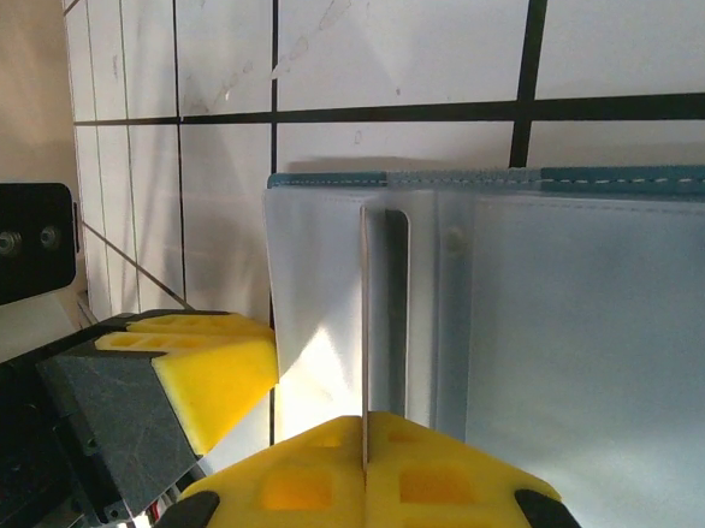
### which is deeper the spot at (271,31) or the spot at (623,219)
the spot at (271,31)

### What's the as-the-crow-flies distance from the spot at (603,428) to the spot at (353,65)? Roughly is fine.
11 centimeters

### At what distance from the camera does the spot at (148,492) appear? Roughly is fine.
15 centimeters

### For this image, determine the depth of the spot at (116,496). Roughly is fine.
16 centimeters

### From the camera's point of view, how much farther is the spot at (367,9) than the spot at (603,428)? Roughly is fine.
4 centimeters

### Distance of the spot at (353,65) from the lens? Roughly is fine.
13 centimeters

